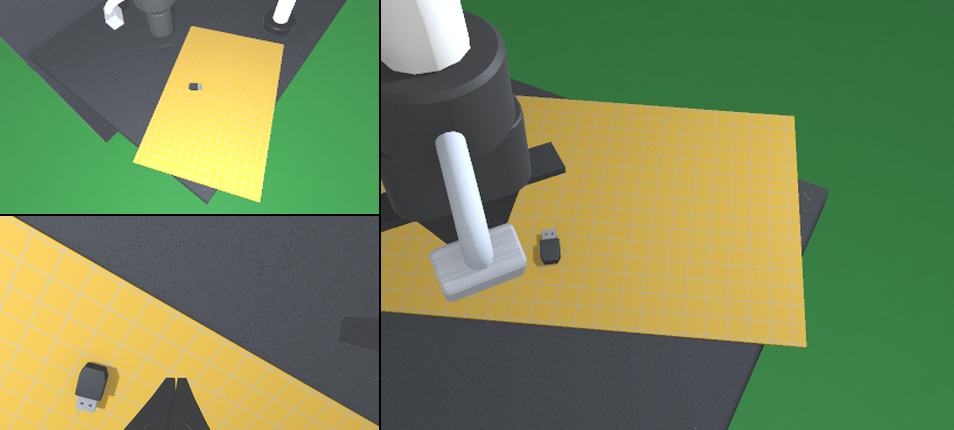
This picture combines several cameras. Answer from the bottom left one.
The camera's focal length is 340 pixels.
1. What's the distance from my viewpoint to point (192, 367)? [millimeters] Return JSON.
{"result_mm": 211}
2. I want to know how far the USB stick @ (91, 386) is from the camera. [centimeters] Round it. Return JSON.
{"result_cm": 21}
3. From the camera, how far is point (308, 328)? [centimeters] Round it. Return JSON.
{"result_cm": 20}
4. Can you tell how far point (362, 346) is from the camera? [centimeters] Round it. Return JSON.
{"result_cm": 20}
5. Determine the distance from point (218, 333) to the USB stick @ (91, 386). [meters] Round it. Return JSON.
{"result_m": 0.08}
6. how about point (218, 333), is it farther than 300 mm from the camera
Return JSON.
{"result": false}
